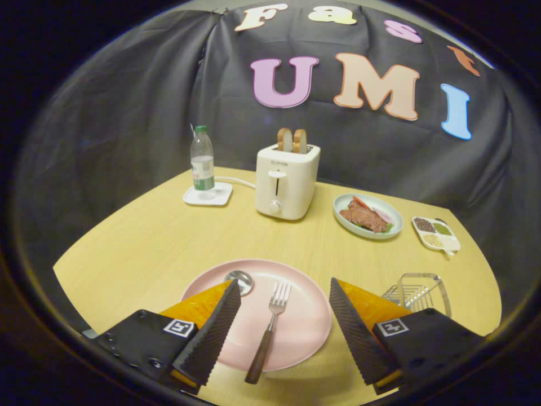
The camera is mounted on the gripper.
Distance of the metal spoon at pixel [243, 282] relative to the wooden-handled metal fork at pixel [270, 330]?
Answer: 98 millimetres
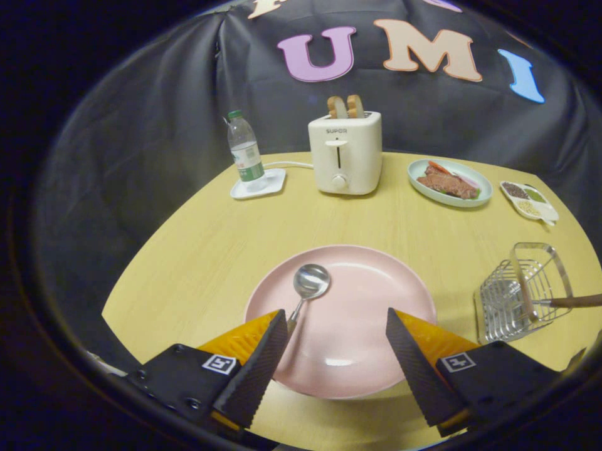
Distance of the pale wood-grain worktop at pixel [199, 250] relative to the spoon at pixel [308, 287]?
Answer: 244 millimetres
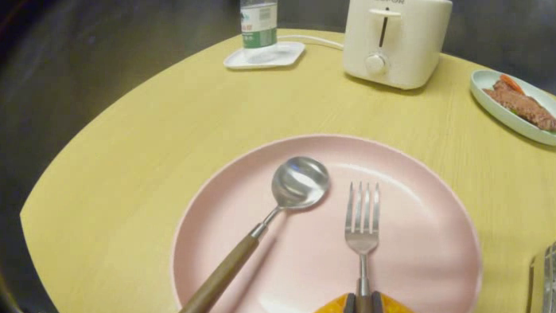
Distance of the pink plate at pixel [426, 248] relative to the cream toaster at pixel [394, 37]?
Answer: 285 millimetres
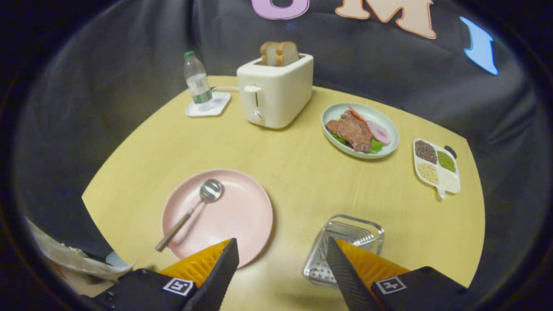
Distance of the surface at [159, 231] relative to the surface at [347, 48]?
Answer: 812 millimetres
